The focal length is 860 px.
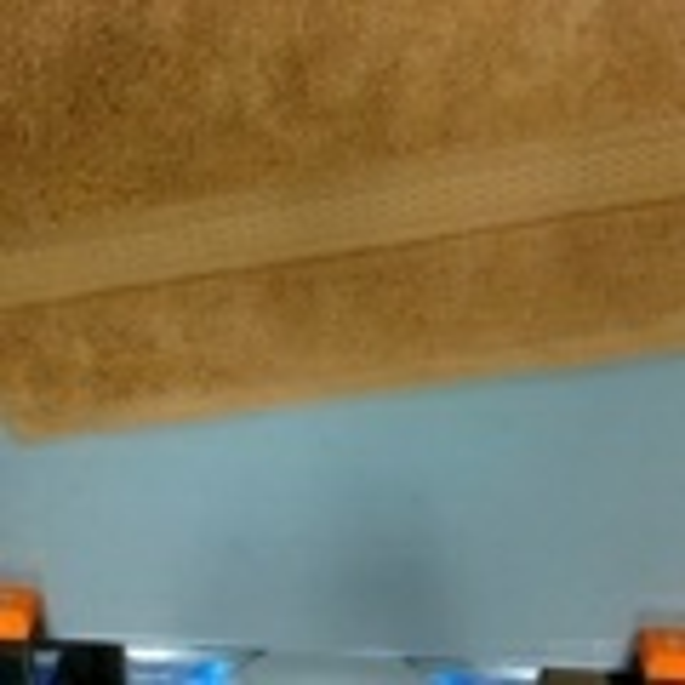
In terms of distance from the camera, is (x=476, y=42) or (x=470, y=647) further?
(x=470, y=647)

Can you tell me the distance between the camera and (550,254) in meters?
0.301

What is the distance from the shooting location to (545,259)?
30.2cm

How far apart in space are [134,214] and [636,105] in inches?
6.70

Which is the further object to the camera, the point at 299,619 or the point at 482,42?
the point at 299,619

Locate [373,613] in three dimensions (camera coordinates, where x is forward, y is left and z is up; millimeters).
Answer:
(380, -2, -107)

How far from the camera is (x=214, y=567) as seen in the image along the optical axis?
0.369 meters

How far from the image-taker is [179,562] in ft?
1.206

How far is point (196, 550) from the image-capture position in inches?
14.39

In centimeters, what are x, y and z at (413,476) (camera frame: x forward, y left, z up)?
(35.2, -1.8, -4.4)

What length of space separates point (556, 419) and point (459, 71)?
13.8cm

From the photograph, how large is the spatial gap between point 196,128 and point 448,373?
4.86 inches

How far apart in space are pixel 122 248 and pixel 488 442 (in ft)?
0.515

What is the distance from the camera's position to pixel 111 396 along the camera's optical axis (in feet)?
1.069

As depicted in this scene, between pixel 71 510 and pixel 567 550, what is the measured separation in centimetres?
20.7

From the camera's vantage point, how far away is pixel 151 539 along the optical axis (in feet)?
1.192

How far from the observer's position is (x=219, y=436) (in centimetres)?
34.4

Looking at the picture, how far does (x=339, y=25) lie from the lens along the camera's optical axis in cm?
27.4

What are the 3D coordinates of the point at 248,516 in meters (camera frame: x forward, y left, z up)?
(0.359, 0.051, -0.061)

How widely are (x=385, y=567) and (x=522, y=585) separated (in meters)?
0.059

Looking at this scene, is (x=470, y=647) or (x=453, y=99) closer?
(x=453, y=99)
